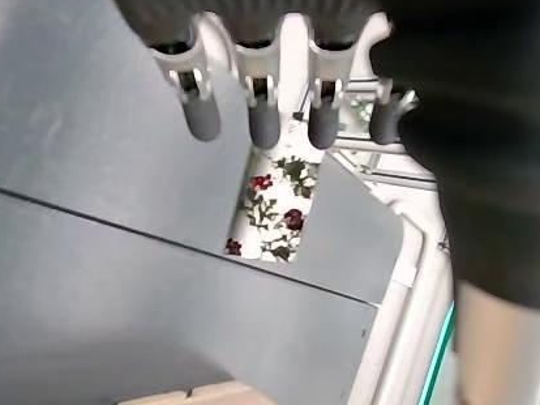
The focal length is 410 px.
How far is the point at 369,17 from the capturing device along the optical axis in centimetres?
8.8

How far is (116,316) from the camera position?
14.04 inches

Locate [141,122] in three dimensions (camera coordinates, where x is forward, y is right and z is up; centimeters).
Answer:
(36.4, -10.4, 6.4)

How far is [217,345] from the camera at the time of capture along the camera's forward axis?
1.421 feet

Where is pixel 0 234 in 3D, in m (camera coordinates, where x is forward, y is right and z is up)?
(0.298, -0.182, -0.024)

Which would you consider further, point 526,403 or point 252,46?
point 252,46

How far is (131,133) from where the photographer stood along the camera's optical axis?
0.358 metres

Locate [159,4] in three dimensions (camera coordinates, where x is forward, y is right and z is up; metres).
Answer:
(0.089, -0.021, 0.038)

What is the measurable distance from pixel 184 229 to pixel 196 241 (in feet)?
0.057

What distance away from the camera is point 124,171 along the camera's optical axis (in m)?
0.356

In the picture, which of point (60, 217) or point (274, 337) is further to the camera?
point (274, 337)

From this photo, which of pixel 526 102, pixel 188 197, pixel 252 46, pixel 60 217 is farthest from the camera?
pixel 188 197

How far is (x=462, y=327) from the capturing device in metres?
0.073

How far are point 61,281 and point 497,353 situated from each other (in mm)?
329

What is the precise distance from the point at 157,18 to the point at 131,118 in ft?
0.916

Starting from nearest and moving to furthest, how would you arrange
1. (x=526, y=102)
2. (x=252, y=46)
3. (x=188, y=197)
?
(x=526, y=102), (x=252, y=46), (x=188, y=197)

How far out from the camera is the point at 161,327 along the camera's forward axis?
0.387 metres

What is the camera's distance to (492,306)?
0.064 meters

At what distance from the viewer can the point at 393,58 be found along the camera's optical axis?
0.067 metres

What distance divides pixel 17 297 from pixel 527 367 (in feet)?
1.091

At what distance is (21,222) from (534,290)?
1.075 ft

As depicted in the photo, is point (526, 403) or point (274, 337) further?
point (274, 337)

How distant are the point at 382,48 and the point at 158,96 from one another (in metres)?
0.329
